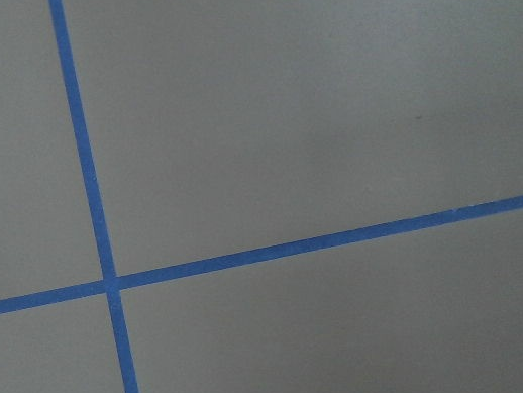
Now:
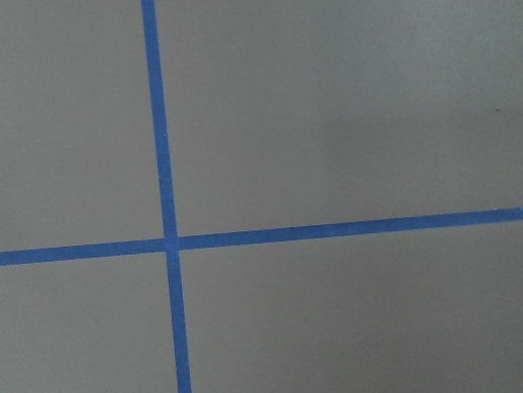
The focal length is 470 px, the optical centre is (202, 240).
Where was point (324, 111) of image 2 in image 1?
[248, 137]
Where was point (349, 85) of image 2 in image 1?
[270, 109]
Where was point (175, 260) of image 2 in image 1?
[116, 300]
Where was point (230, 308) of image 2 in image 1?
[176, 342]
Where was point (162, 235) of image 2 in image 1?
[100, 277]
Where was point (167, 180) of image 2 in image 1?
[100, 222]
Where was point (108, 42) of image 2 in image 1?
[28, 94]
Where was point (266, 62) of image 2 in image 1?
[185, 95]
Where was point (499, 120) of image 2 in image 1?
[421, 127]
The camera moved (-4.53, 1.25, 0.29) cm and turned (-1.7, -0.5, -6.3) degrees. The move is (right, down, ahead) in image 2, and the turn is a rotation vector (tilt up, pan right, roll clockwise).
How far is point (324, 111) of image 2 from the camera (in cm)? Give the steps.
Match in image 1: (248, 137)
Lens distortion: small
Without the rotation = (248, 137) rotated by (1.7, 0.5, 6.3) degrees = (264, 128)
Shift in x = 264 - 324 = -60 px
Pixels from centre = 264 - 202 = 62 px
Depth = (focal length · move right - pixels from centre · move ahead) / shift = (470 · (-4.53) - 62 · 0.29) / (-60) = (-2129.1 - 17.98) / (-60) = -2147.08 / (-60) = 35.8 cm
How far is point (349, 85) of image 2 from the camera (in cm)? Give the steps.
Match in image 1: (270, 109)
Lens distortion: small
Without the rotation = (270, 109) rotated by (1.7, 0.5, 6.3) degrees = (290, 102)
Shift in x = 290 - 349 = -59 px
Pixels from centre = 290 - 202 = 88 px
Depth = (focal length · move right - pixels from centre · move ahead) / shift = (470 · (-4.53) - 88 · 0.29) / (-59) = (-2129.1 - 25.52) / (-59) = -2154.62 / (-59) = 36.5 cm
